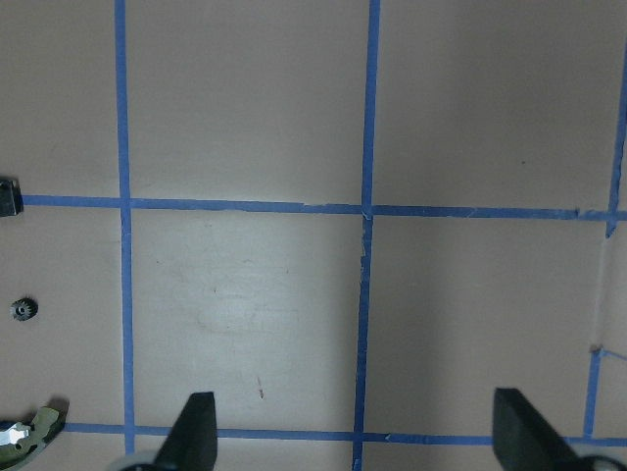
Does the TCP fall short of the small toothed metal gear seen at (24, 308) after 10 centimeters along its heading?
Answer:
yes
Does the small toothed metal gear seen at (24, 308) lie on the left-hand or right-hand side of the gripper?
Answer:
left
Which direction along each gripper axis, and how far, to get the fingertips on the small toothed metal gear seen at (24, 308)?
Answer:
30.8 centimeters left, 4.8 centimeters down, 29.1 centimeters forward
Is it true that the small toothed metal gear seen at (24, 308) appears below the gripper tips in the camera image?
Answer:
no
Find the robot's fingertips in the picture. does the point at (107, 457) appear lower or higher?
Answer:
lower
